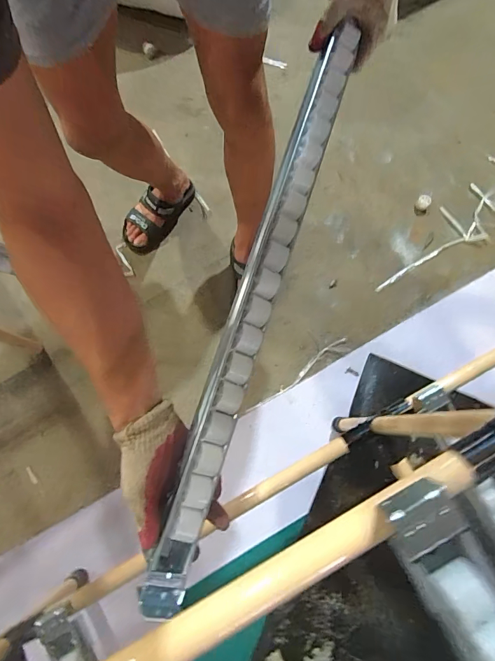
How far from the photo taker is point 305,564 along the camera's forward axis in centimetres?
26.8

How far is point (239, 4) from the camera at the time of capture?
0.514 metres

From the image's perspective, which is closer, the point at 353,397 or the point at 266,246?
the point at 266,246

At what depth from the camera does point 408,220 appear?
105.0cm

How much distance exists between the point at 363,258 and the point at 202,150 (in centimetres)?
57.9

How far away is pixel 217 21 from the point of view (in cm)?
53.0

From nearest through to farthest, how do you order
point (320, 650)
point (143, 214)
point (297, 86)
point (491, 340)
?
point (320, 650) → point (491, 340) → point (143, 214) → point (297, 86)

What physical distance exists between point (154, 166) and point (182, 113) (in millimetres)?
437

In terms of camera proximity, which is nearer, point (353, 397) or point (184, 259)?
point (353, 397)

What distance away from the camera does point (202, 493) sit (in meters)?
0.410

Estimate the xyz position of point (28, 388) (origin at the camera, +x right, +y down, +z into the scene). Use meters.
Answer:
(-0.554, 0.147, 0.942)

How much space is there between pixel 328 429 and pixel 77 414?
61.2 cm

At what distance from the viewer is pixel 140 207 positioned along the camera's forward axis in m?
0.991

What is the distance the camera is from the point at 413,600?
2.517 feet

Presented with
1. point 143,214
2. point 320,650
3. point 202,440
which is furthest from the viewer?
point 143,214

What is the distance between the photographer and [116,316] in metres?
0.369

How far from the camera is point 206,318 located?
98.3cm

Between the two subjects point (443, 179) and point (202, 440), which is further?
point (443, 179)

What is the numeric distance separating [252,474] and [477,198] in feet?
3.249

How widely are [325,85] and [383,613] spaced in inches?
38.00

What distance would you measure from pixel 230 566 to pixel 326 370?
48.1cm

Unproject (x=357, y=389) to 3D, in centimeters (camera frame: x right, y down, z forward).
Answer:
(26.7, 14.2, 90.3)

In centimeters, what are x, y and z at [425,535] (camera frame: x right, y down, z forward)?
(11.8, 13.6, 24.7)
